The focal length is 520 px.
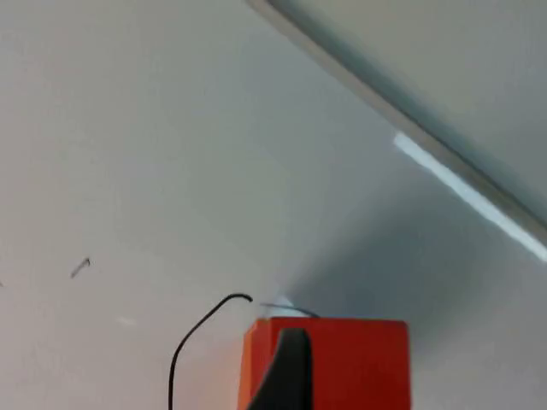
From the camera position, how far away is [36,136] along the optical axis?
284 millimetres

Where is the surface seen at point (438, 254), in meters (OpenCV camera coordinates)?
(0.095, 0.024, 0.308)

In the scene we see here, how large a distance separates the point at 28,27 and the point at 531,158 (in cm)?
32.0

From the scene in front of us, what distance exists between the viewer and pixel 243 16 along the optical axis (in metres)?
0.33

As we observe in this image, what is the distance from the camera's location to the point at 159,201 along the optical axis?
0.937 feet

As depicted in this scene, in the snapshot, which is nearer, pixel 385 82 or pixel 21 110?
pixel 21 110

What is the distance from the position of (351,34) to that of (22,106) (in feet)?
0.68

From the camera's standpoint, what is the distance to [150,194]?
0.29 metres

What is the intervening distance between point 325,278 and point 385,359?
0.11 meters

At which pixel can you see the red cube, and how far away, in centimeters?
(342, 363), 17.8 centimeters

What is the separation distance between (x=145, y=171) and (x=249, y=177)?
0.06 metres

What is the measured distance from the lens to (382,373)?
0.589 ft

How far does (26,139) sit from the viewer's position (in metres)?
0.28

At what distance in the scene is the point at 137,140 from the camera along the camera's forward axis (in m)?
0.29

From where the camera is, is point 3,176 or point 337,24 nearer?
point 3,176

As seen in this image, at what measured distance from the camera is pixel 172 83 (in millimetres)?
309

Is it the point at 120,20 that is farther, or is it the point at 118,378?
the point at 120,20

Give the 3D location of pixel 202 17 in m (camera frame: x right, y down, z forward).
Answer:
(-0.046, -0.122, 0.326)
